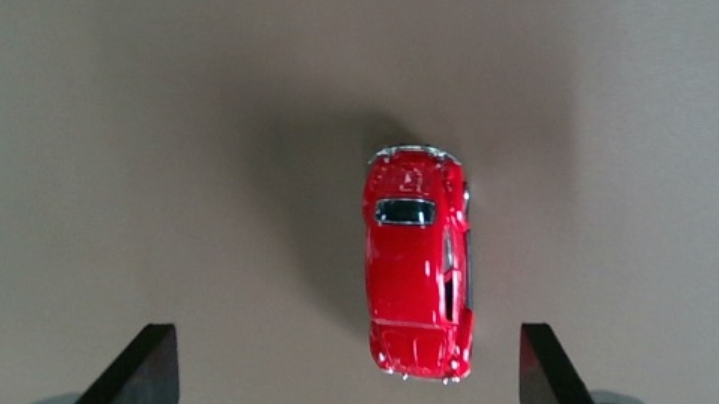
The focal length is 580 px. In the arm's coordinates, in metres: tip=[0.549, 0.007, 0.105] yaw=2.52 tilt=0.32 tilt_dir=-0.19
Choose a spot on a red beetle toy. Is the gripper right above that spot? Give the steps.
Red beetle toy: pixel (417, 262)
Going straight down, the gripper lands at: (411, 235)
Offset right in the image ≈ 0.002 m
Offset up in the image ≈ -0.012 m
Image right, in the arm's axes = (cos(yaw), sin(yaw)) = (cos(2.52), sin(2.52)) = (-0.813, 0.582)
Image up, in the arm's axes = (-sin(yaw), cos(yaw)) = (-0.582, -0.813)
Move = offset right × image right + offset up × image up = 0.002 × (-0.813, 0.582) + (-0.012) × (-0.582, -0.813) = (0.005, 0.011) m
New position = tip + move = (0.549, 0.007) + (0.005, 0.011) = (0.554, 0.018) m
Distance to move = √(0.005² + 0.011²) = 0.012 m
Lined up (within 0.02 m)? 0.012 < 0.02, so yes
